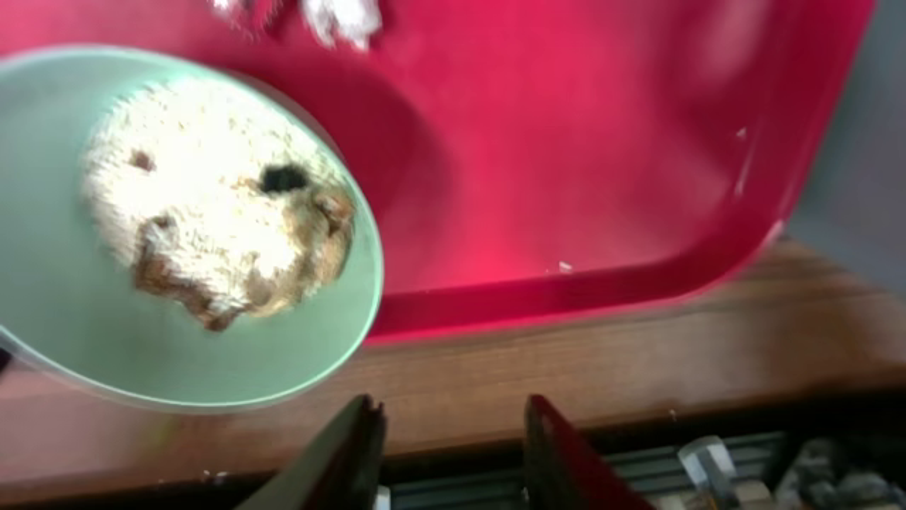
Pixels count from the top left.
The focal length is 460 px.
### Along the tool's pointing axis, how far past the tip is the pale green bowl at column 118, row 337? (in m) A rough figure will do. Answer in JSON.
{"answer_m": 0.06}

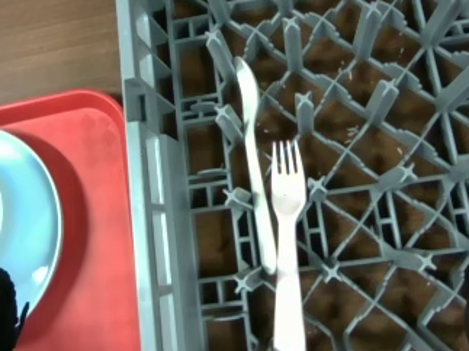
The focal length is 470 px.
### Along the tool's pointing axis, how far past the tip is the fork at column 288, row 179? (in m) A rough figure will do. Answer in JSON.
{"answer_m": 0.22}

